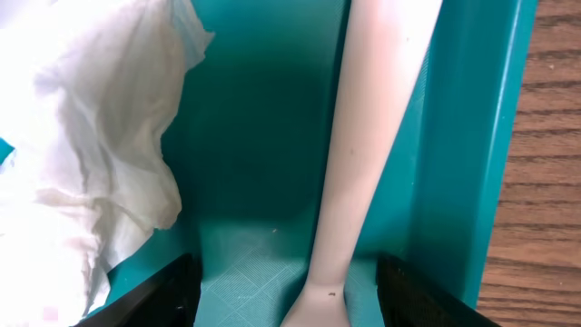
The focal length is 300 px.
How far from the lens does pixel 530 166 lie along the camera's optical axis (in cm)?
8.9

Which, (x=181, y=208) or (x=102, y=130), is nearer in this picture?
(x=102, y=130)

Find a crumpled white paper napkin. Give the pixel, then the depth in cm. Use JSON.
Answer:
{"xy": [82, 155], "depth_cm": 7.2}

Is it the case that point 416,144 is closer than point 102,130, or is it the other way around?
point 102,130

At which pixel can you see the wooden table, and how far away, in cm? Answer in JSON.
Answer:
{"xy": [545, 226], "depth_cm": 9.4}

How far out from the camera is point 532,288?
99 mm

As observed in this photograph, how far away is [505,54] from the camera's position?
65mm

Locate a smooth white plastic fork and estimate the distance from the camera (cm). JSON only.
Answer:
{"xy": [372, 136], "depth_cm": 7.9}

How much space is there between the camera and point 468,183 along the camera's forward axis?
0.076 meters

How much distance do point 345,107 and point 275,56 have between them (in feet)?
0.077

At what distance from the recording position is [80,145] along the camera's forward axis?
7.1cm

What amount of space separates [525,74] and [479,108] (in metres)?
0.027

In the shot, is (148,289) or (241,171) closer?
(148,289)

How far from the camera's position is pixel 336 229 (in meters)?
0.087

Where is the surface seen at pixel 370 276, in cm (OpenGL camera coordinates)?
(2.7, -3.7, -9.6)

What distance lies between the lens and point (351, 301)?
0.099m

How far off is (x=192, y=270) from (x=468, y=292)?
0.080m

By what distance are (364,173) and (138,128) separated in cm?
5.8

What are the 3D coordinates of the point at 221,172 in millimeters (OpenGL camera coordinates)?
(-20, -3, -89)

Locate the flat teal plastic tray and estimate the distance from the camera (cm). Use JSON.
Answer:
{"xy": [263, 136], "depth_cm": 8.6}

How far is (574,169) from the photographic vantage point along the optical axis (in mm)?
89
